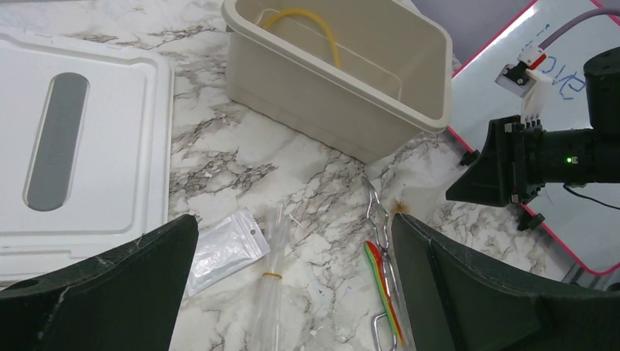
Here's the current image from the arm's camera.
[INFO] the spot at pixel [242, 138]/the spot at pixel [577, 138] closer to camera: The spot at pixel [577, 138]
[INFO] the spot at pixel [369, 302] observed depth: 16 inches
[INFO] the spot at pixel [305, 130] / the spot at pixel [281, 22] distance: 8 inches
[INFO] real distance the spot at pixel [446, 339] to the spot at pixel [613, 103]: 12 inches
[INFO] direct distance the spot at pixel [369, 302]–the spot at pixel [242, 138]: 11 inches
